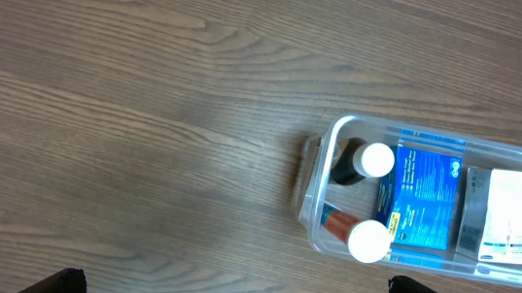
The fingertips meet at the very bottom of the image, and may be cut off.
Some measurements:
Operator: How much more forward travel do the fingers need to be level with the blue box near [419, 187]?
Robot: ~24.3 centimetres
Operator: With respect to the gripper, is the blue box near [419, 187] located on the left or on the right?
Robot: right
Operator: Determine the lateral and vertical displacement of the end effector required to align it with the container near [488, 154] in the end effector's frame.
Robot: right 25.7 centimetres; down 4.8 centimetres
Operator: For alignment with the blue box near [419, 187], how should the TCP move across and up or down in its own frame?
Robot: right 20.8 centimetres; down 9.6 centimetres
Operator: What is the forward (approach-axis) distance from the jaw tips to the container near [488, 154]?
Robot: ~22.4 centimetres
